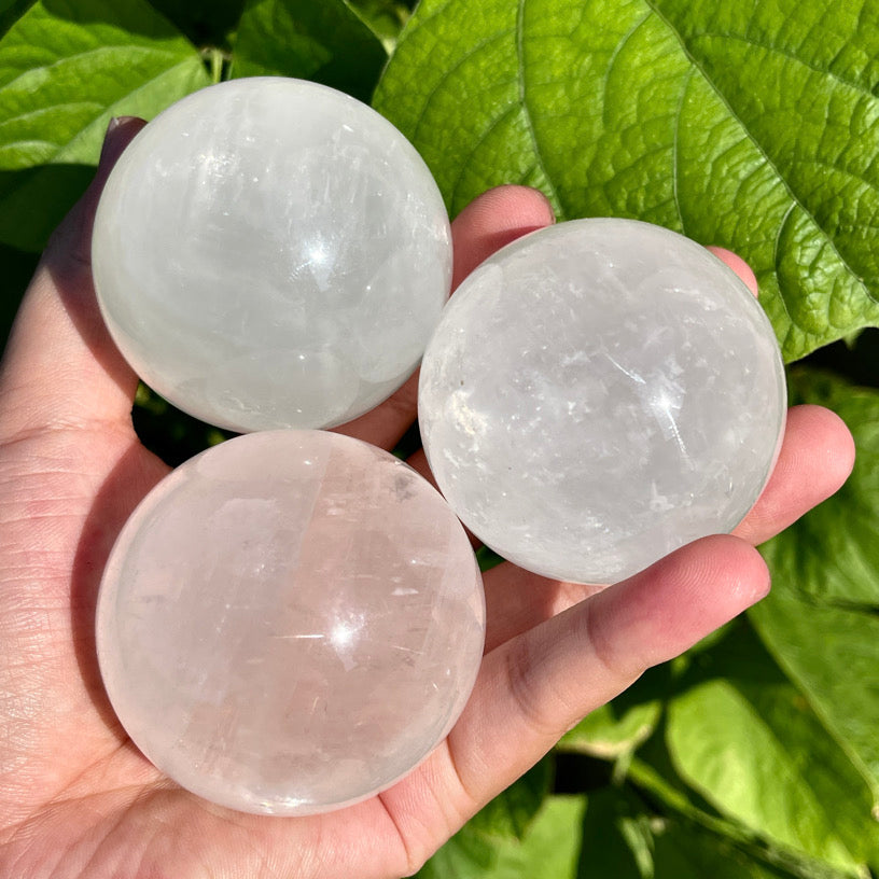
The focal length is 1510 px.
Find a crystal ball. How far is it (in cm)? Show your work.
Location: (291, 621)
Endpoints: (129, 734), (449, 511)
Size in pixels = √((449 − 129)² + (734 − 511)²) = 390 px
Actual size ≈ 5.6 cm
Distance from the camera = focal length × actual size / size in pixels = 1510 × 5.6 / 390 = 21.7 cm
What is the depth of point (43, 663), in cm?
23.8
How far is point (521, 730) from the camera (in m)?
0.23
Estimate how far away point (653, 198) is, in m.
0.25
